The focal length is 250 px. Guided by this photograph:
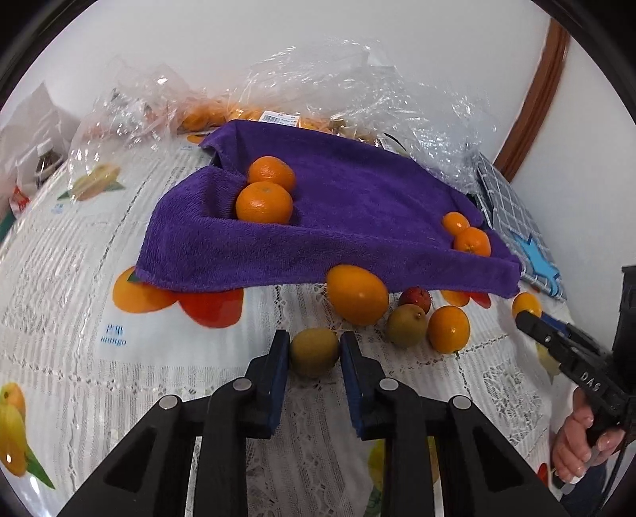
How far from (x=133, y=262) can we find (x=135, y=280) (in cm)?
1.7

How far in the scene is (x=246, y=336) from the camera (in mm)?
126

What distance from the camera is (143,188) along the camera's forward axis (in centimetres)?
17.7

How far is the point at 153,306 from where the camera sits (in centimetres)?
11.6

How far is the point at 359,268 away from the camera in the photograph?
14.8cm

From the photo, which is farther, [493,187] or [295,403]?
[493,187]

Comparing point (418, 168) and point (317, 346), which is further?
point (418, 168)

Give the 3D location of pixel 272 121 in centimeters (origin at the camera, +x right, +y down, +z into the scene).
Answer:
(-6.1, -22.8, 30.5)

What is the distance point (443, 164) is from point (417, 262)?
27.9 centimetres

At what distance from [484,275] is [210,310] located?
0.791 feet

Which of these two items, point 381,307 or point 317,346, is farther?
point 381,307

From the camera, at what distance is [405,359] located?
14.4 cm

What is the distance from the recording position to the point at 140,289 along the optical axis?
4.65 inches

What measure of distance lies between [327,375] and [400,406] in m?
0.064

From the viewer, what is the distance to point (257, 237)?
0.129 m

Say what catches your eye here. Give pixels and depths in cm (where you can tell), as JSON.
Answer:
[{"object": "purple towel", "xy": [338, 215], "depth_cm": 21.4}, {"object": "greenish-brown fruit", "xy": [313, 352], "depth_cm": 10.9}, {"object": "lace tablecloth", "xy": [71, 254]}]

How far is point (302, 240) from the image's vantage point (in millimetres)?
137

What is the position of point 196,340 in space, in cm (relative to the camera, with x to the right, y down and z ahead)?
(-6.1, 3.4, 11.4)
